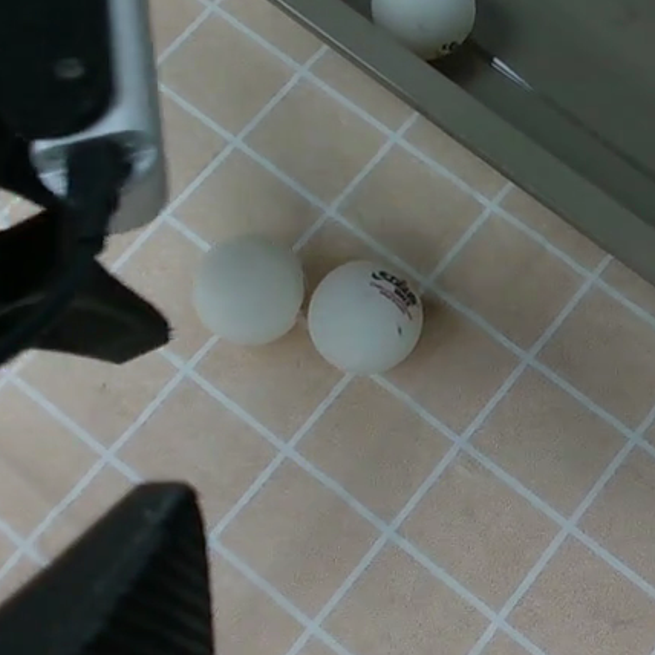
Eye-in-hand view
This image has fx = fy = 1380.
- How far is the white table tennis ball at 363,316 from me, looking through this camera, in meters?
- 0.472 meters
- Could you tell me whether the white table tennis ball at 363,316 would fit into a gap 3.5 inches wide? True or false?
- True
